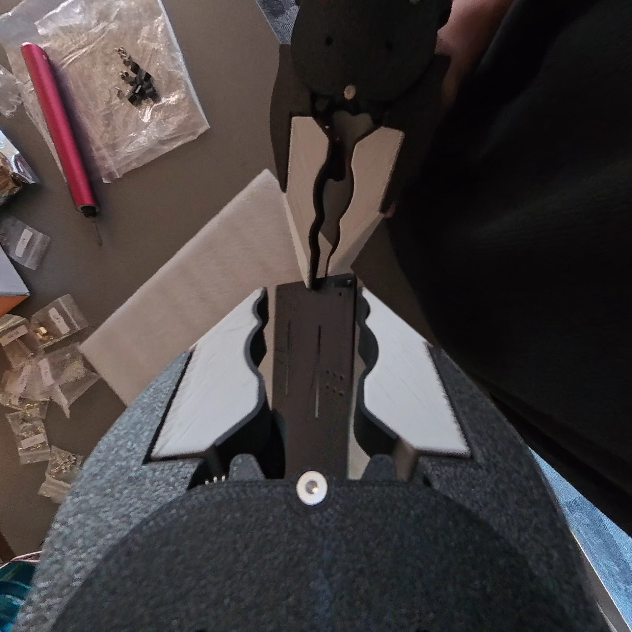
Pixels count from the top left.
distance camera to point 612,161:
11.3 centimeters
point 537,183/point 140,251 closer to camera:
Point 537,183
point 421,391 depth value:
7.6 centimeters
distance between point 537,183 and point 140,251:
33.2 centimeters
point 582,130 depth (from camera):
12.1 centimeters
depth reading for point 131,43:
26.4 centimeters
